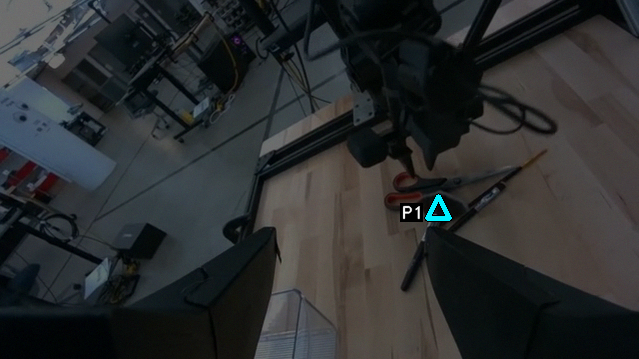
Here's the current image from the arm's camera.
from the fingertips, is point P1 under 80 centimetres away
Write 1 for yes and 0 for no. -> 1
